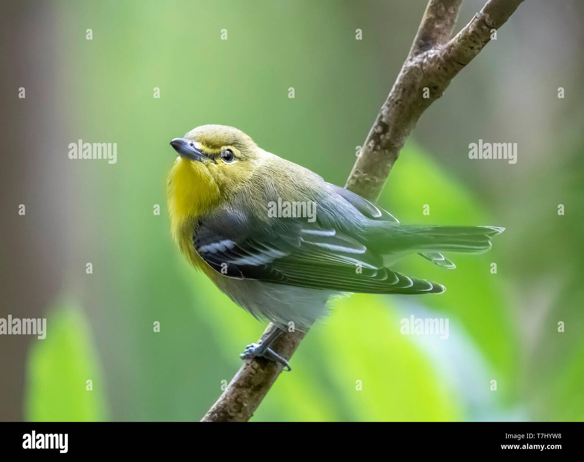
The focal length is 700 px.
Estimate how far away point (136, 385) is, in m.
0.25
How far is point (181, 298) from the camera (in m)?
0.25
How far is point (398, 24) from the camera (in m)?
0.26
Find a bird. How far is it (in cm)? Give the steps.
Position in the image: (290, 234)
Edges: (166, 195), (444, 288)
Apparent span = sqrt((444 - 166)**2 + (288 - 195)**2) = 293 px
Actual span ~ 8.4 cm
Distance = focal length * actual span / apparent span = 700 * 8.4 / 293 = 20.1 cm
